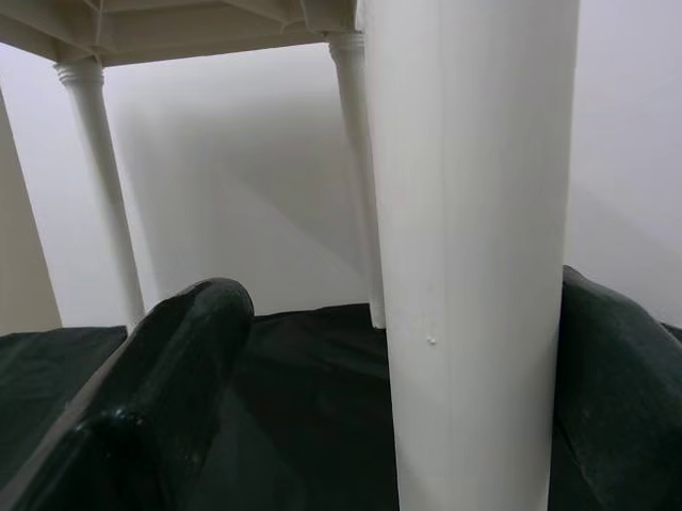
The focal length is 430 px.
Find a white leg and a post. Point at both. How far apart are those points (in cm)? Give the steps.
White leg: pixel (470, 77), depth ≈ 6.1 cm
Post: pixel (81, 77), depth ≈ 36.5 cm
Offset across the image ≈ 26.6 cm
Depth offset = 36.5 − 6.1 = 30.4 cm
Total distance = √(offset across the image² + depth offset²) = √(26.6² + 30.4²) = 40.4 cm
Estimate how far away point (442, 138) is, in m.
0.064
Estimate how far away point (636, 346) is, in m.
0.062
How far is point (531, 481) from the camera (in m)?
0.079
